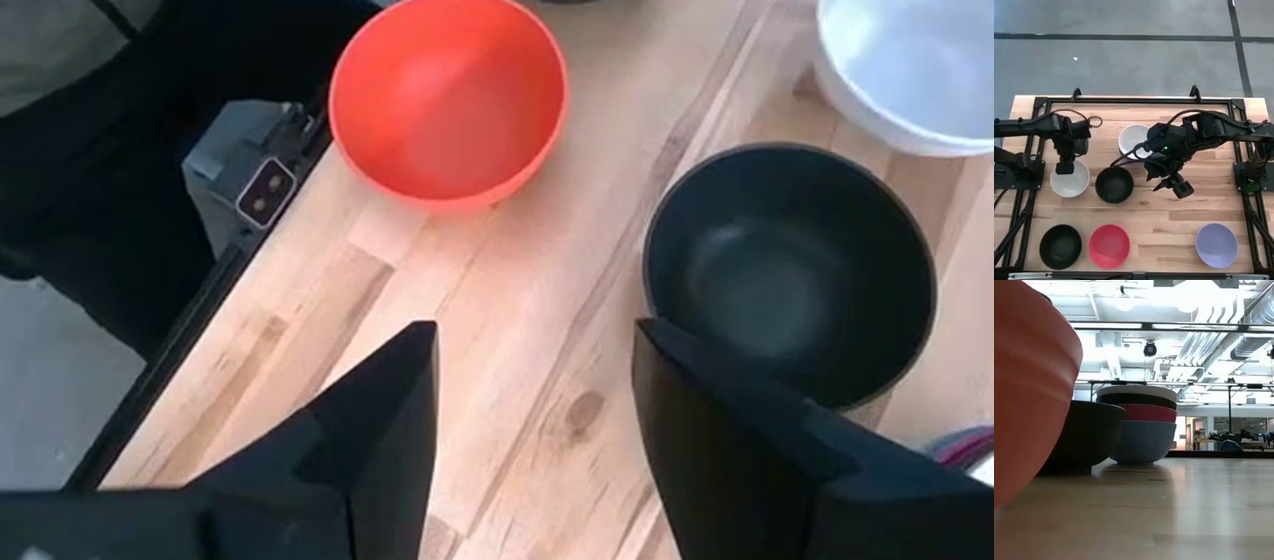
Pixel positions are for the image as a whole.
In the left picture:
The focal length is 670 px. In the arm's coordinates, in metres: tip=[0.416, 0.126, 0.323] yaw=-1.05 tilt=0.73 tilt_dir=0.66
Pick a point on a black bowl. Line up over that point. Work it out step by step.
Black bowl: at (791, 270)
Going straight down, the gripper lands at: (560, 448)
Error right in the picture ≈ 0.144 m
Error up in the picture ≈ 0.102 m
Picture right, in the arm's axes = (cos(yaw), sin(yaw)) = (cos(-1.05), sin(-1.05)) = (0.498, -0.867)
Picture up, in the arm's axes = (-sin(yaw), cos(yaw)) = (0.867, 0.498)
Move = error right × picture right + error up × picture up = 0.144 × (0.498, -0.867) + 0.102 × (0.867, 0.498) = (0.160, -0.074) m
Goal = tip + move = (0.416, 0.126) + (0.160, -0.074) = (0.576, 0.052) m
Distance to move = √(0.160² + (-0.074)²) = 0.176 m
Lined up already (within 0.02 m)? 0.176 ≥ 0.02, so no
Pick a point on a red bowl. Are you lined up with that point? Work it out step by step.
Red bowl: at (450, 90)
Going straight down, the gripper lands at: (560, 448)
Error right in the picture ≈ -0.067 m
Error up in the picture ≈ 0.235 m
Picture right, in the arm's axes = (cos(yaw), sin(yaw)) = (cos(-1.05), sin(-1.05)) = (0.498, -0.867)
Picture up, in the arm's axes = (-sin(yaw), cos(yaw)) = (0.867, 0.498)
Move = error right × picture right + error up × picture up = -0.067 × (0.498, -0.867) + 0.235 × (0.867, 0.498) = (0.170, 0.175) m
Goal = tip + move = (0.416, 0.126) + (0.170, 0.175) = (0.586, 0.301) m
Distance to move = √(0.170² + 0.175²) = 0.244 m
Lined up (within 0.02 m)? 0.244 ≥ 0.02, so no
